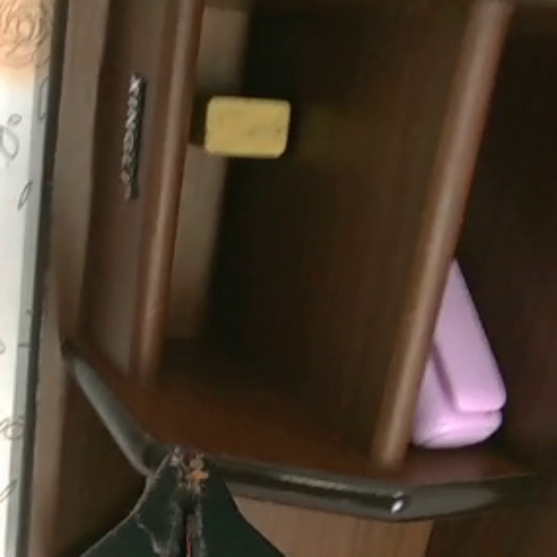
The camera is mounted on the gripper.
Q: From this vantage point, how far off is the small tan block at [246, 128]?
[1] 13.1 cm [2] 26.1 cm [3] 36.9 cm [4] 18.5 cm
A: [4]
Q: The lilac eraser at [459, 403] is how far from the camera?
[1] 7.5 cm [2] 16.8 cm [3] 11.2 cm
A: [2]
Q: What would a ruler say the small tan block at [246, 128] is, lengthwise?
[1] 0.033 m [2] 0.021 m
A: [2]
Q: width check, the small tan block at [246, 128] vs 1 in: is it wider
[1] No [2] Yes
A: [1]
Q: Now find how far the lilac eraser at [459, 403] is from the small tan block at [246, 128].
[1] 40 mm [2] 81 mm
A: [2]
